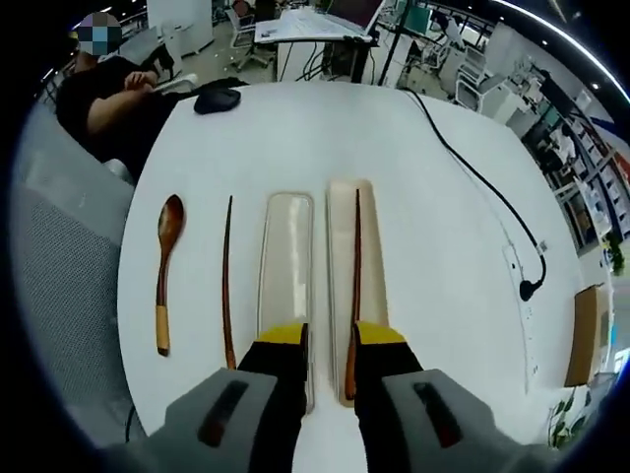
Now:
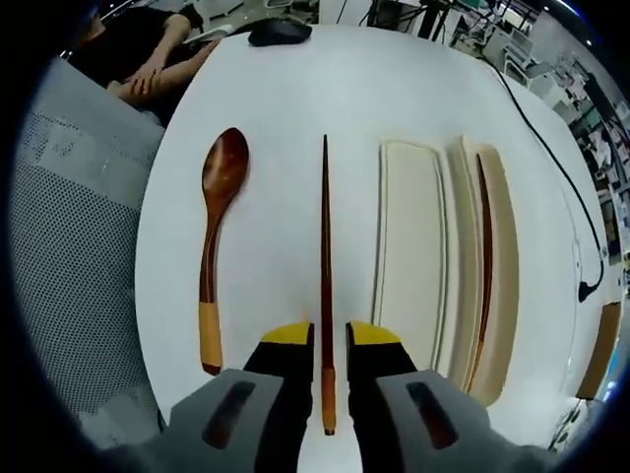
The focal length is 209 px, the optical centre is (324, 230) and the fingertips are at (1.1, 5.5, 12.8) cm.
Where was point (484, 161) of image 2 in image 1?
[361, 194]
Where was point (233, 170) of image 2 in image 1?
[174, 224]
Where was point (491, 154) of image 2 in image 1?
[367, 187]
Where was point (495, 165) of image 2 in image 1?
[369, 197]
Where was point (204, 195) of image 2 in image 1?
[159, 238]
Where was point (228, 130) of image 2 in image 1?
[172, 196]
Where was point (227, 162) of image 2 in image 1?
[171, 217]
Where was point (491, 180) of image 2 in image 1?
[364, 211]
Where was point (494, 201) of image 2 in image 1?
[365, 227]
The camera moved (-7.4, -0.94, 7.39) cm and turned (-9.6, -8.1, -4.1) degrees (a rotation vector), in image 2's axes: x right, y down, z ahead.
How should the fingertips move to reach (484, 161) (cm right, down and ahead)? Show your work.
In image 1: (361, 194)
Lens distortion: too large to triangulate
Estimated depth: about 15.0 cm
Right of the camera: about 15.5 cm
Down from the camera: about -6.8 cm
Offset = (right, down, depth) - fingertips = (15.5, -6.8, 15.0) - (1.1, 5.5, 12.8) = (14.4, -12.3, 2.2) cm
Would closing now pinch that exact spot? no
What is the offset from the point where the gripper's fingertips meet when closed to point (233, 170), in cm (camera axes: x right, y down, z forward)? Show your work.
In image 1: (174, 224)
Lens distortion: too large to triangulate
Estimated depth: about 13.5 cm
Right of the camera: about -6.5 cm
Down from the camera: about -4.3 cm
Offset = (right, down, depth) - fingertips = (-6.5, -4.3, 13.5) - (1.1, 5.5, 12.8) = (-7.6, -9.8, 0.7) cm
Would closing now pinch that exact spot? no
